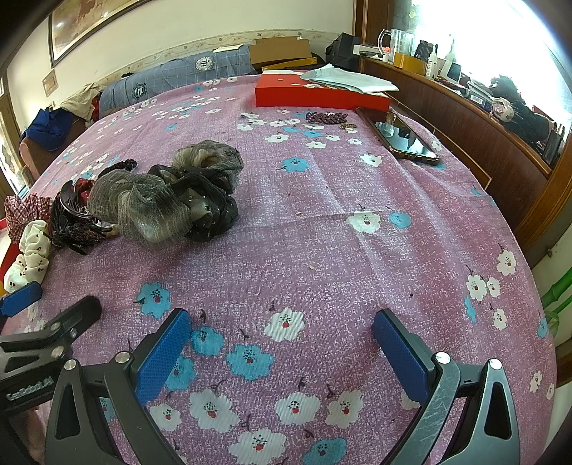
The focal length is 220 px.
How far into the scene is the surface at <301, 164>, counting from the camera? 19.9 cm
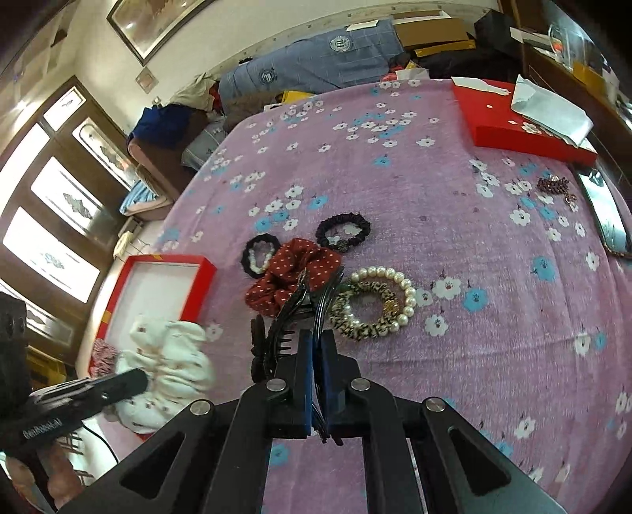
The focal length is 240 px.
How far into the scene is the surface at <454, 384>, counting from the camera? 15.1 cm
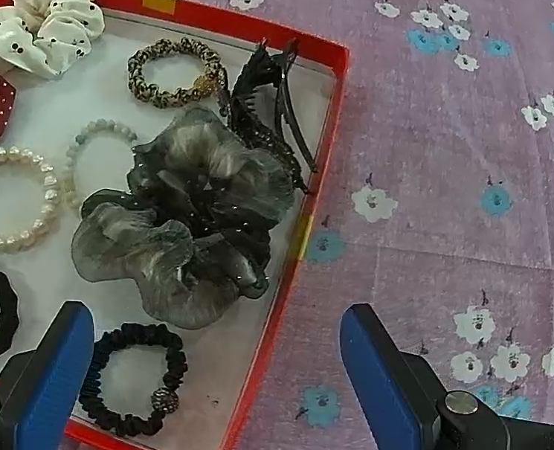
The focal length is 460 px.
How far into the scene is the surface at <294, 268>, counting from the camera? 22.1 cm
